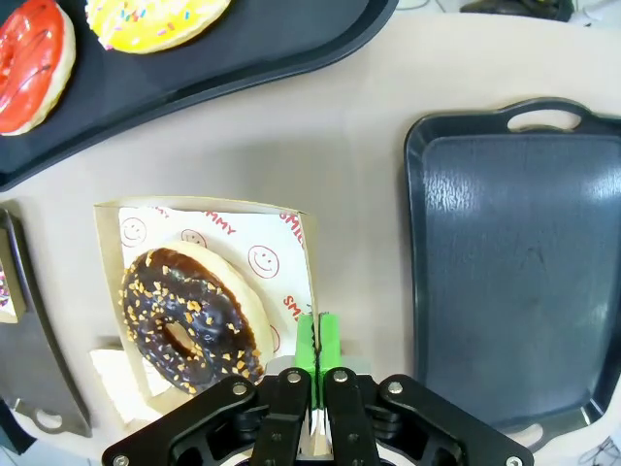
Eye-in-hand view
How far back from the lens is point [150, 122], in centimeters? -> It's 31.7 cm away.
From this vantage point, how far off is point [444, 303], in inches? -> Roughly 12.8 in.
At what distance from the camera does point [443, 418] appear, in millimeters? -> Maybe 78 mm.
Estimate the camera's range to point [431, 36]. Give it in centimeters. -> That's 26.8 cm.
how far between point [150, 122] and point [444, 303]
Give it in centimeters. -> The distance is about 34.5 cm.
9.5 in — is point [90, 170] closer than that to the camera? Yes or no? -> no
